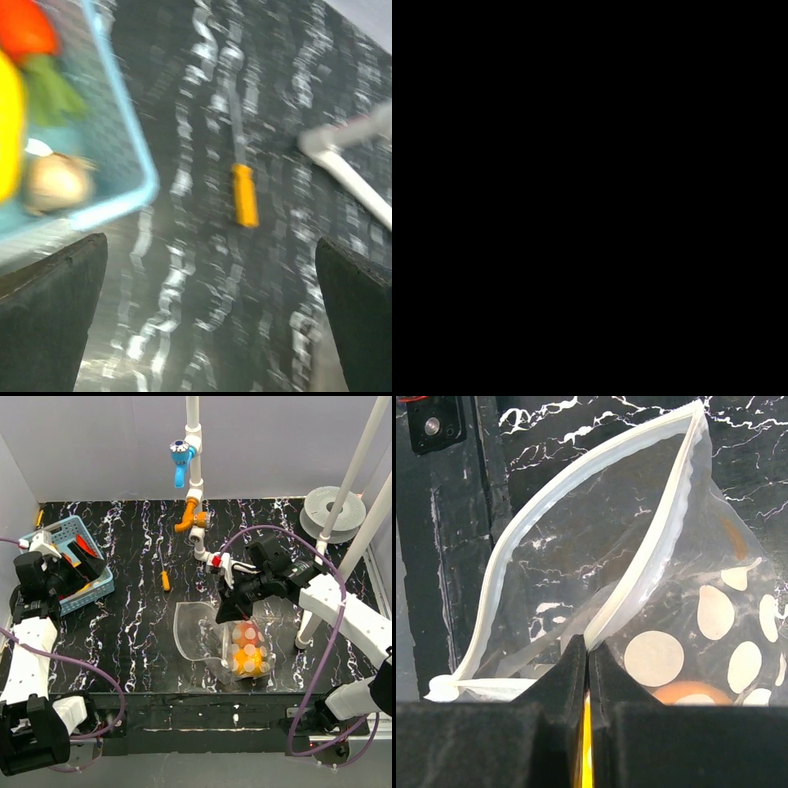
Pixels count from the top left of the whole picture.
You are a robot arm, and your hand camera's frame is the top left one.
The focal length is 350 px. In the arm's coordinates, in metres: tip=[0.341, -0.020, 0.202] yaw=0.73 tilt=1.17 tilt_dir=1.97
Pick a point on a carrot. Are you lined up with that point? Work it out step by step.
Carrot: pixel (22, 24)
Going straight down, the gripper lands at: (76, 251)
Gap right in the picture ≈ -0.063 m
Gap up in the picture ≈ 0.161 m
Picture right, in the arm's axes = (cos(yaw), sin(yaw)) = (cos(0.73), sin(0.73)) = (0.745, 0.667)
Picture up, in the arm's axes = (-sin(yaw), cos(yaw)) = (-0.667, 0.745)
Move = gap right · picture right + gap up · picture up = -0.063 · (0.745, 0.667) + 0.161 · (-0.667, 0.745) = (-0.154, 0.078) m
Goal = tip + move = (0.341, -0.020) + (-0.154, 0.078) = (0.187, 0.058) m
Distance to move = √((-0.154)² + 0.078²) = 0.173 m
Lined up (within 0.02 m)? 0.173 ≥ 0.02, so no
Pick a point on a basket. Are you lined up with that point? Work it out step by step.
Basket: pixel (136, 155)
Going straight down, the gripper lands at: (76, 251)
Gap right in the picture ≈ 0.013 m
Gap up in the picture ≈ 0.065 m
Picture right, in the arm's axes = (cos(yaw), sin(yaw)) = (cos(0.73), sin(0.73)) = (0.745, 0.667)
Picture up, in the arm's axes = (-sin(yaw), cos(yaw)) = (-0.667, 0.745)
Move = gap right · picture right + gap up · picture up = 0.013 · (0.745, 0.667) + 0.065 · (-0.667, 0.745) = (-0.034, 0.057) m
Goal = tip + move = (0.341, -0.020) + (-0.034, 0.057) = (0.307, 0.037) m
Distance to move = √((-0.034)² + 0.057²) = 0.066 m
Lined up (within 0.02 m)? 0.066 ≥ 0.02, so no
